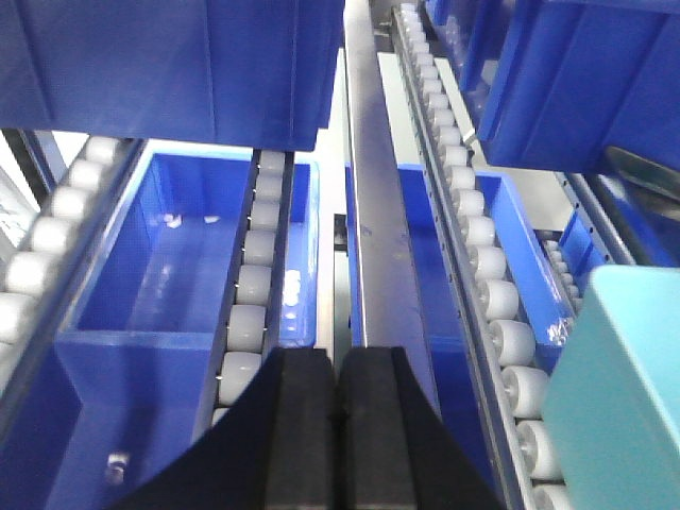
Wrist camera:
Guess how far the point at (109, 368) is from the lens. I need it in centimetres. 73.0 cm
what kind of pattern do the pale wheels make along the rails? they sit one after another in long, evenly spaced rows.
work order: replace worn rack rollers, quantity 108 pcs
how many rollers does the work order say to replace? it says to replace 108 pcs.
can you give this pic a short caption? looking down over a roller rack with bins
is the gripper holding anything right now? no, the dark fingers look closed together with nothing visible between them.
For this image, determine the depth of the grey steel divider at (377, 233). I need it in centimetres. 39.2 cm
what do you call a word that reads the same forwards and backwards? a palindrome
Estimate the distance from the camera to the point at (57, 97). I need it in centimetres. 44.8 cm
